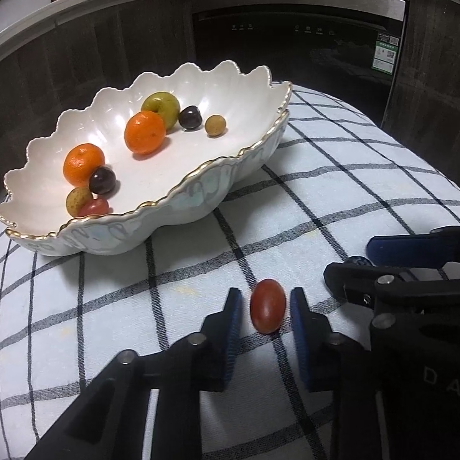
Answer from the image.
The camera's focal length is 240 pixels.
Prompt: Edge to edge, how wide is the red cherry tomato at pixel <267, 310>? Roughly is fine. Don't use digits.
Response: Two centimetres.

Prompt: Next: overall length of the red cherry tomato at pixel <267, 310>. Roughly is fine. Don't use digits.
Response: Three centimetres.

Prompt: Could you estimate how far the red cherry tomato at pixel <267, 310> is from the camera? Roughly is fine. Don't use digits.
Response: Eleven centimetres.

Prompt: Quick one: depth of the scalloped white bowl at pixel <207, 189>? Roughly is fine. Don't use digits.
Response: Eleven centimetres.

